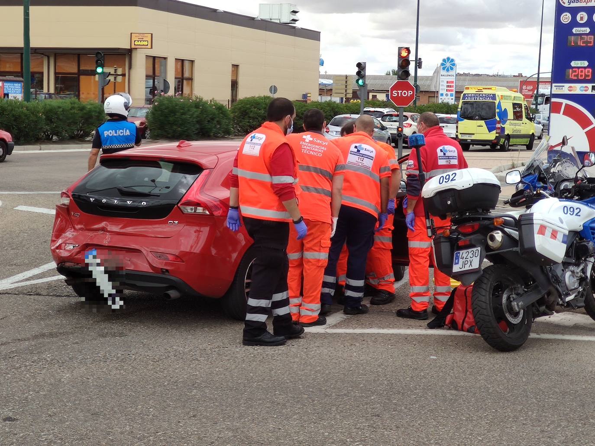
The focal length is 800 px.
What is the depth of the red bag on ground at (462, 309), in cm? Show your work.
Endpoints: (461, 284), (468, 332)
Actual span ≈ 38.9 cm
Span in the image = √((468 − 461)² + (332 − 284)²) = 49 px
Depth = focal length × actual span ÷ span in the image = 800 × 38.9 ÷ 49 = 635.1 cm
